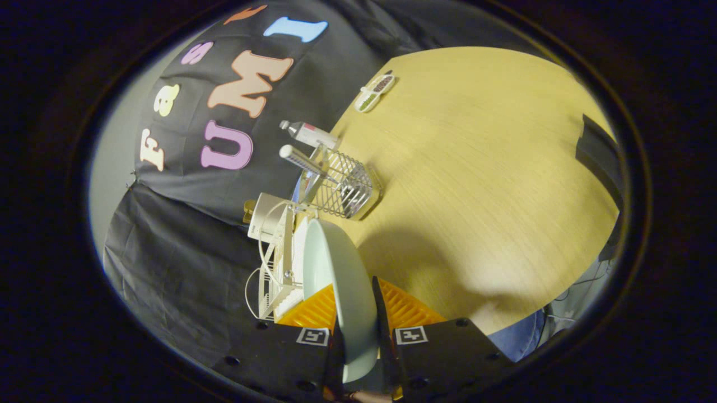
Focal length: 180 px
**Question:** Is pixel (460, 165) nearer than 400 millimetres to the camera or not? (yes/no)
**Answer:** yes

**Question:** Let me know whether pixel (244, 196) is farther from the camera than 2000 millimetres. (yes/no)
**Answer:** no

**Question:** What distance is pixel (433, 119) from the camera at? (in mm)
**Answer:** 221

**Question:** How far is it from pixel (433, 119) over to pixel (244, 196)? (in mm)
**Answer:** 1075

